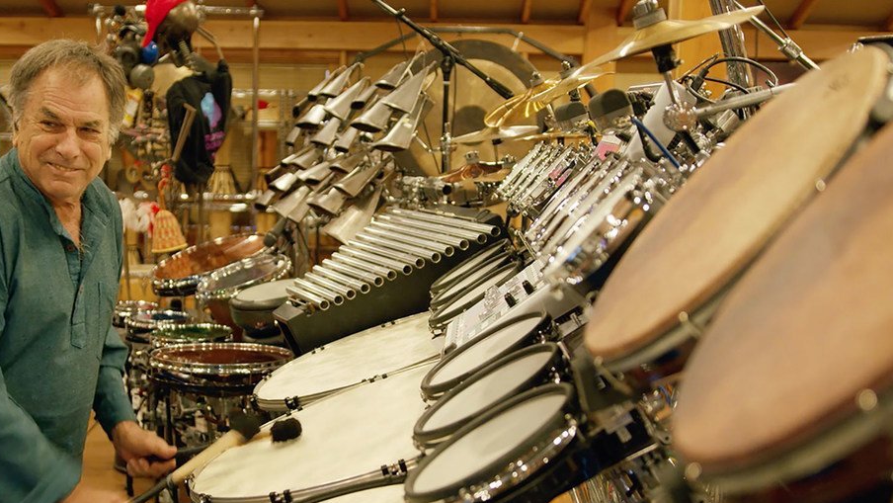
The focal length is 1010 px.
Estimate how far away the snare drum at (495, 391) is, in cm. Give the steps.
Endpoints: (412, 432), (563, 351)
Real size ≈ 24.7 cm
Size in pixels = √((563 − 412)² + (432 − 351)²) = 171 px
Distance from the camera = focal length × real size ÷ size in pixels = 1010 × 24.7 ÷ 171 = 145.9 cm
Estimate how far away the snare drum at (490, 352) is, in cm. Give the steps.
Endpoints: (420, 390), (549, 315)
Real size ≈ 25.8 cm
Size in pixels = √((549 − 420)² + (390 − 315)²) = 149 px
Distance from the camera = focal length × real size ÷ size in pixels = 1010 × 25.8 ÷ 149 = 174.9 cm
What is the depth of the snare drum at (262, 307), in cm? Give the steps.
Endpoints: (229, 301), (288, 300)
Real size ≈ 25.7 cm
Size in pixels = √((288 − 229)² + (301 − 300)²) = 59 px
Distance from the camera = focal length × real size ÷ size in pixels = 1010 × 25.7 ÷ 59 = 439.9 cm
